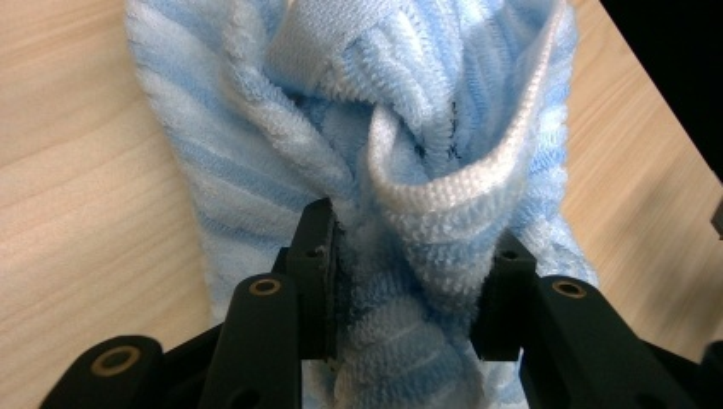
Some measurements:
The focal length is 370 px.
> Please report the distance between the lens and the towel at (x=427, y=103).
0.082 metres
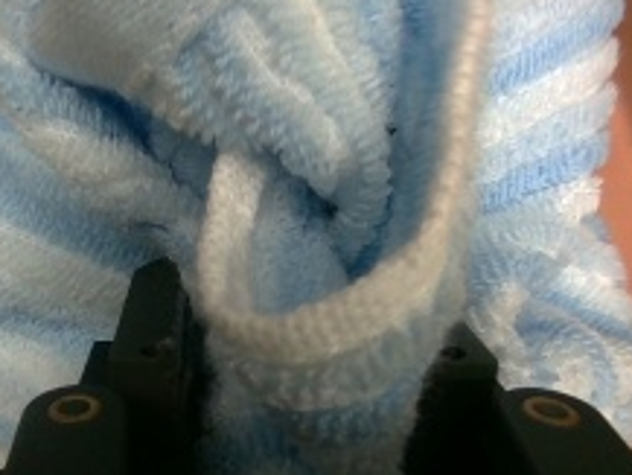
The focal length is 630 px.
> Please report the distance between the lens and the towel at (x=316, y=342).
0.071 metres
